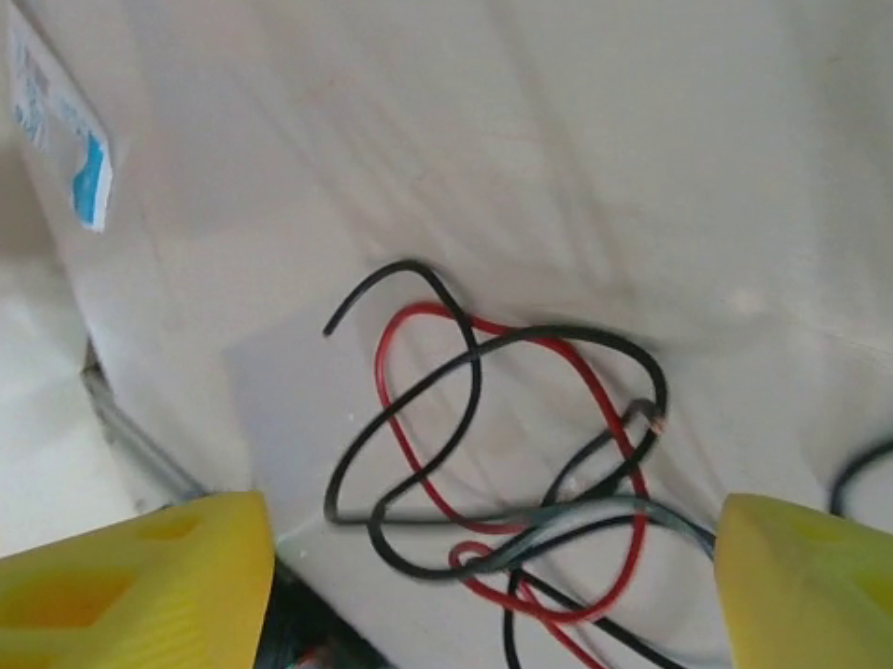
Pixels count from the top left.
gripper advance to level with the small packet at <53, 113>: 32.3 cm.
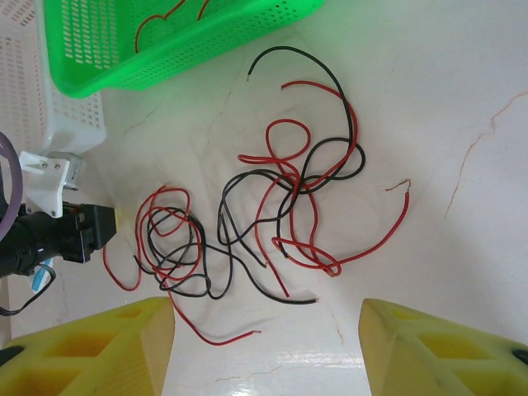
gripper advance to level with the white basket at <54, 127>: 31.1 cm.
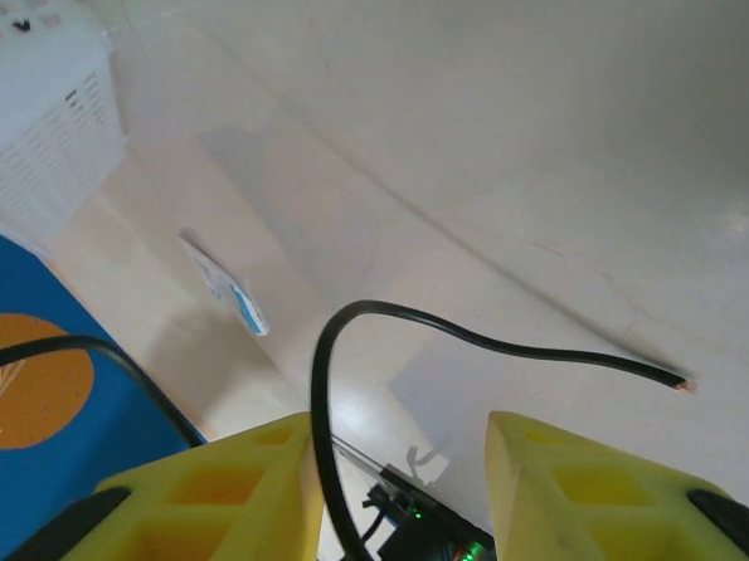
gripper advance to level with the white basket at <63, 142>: 20.8 cm.
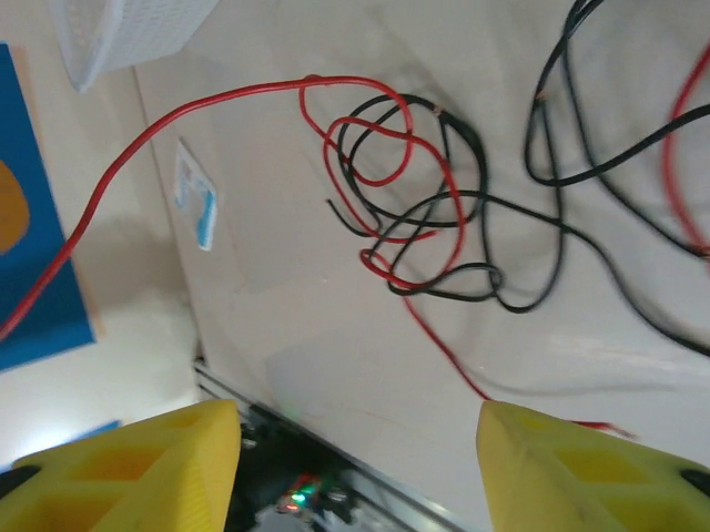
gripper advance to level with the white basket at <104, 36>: 26.6 cm.
